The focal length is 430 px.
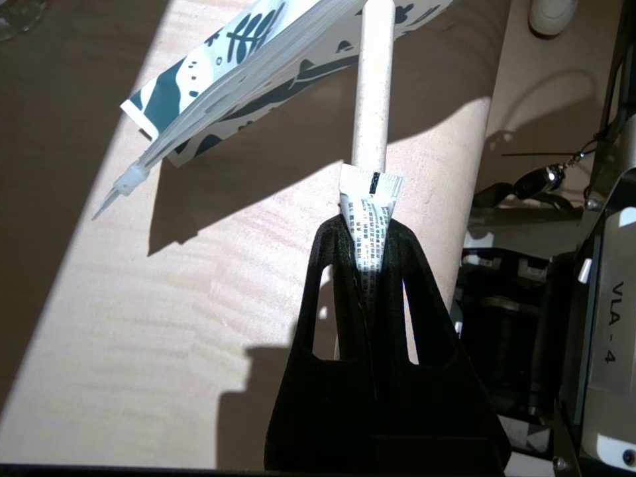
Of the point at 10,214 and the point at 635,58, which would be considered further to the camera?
the point at 635,58

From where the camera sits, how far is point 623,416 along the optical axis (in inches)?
11.08

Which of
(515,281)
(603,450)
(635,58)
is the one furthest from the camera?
(515,281)

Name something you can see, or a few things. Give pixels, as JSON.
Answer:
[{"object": "slim white toothbrush handle", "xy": [374, 87]}, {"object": "printed bag", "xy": [233, 87]}]

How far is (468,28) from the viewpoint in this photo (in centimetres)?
26.7

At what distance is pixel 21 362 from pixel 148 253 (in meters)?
0.081

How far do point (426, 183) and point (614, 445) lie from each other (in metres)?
0.240

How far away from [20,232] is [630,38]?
0.495m

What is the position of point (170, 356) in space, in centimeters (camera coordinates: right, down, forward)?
(-7.5, 6.0, 21.8)

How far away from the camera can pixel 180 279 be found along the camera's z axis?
228mm

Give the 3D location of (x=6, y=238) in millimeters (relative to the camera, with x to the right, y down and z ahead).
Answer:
(-166, 0, 231)

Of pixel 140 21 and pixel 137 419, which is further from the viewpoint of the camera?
pixel 140 21

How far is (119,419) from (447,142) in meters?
0.229

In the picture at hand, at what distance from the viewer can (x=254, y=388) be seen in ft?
0.709

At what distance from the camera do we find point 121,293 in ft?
0.740

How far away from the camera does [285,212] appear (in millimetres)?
237

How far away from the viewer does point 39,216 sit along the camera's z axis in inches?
9.22

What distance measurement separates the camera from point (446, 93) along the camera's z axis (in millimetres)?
257
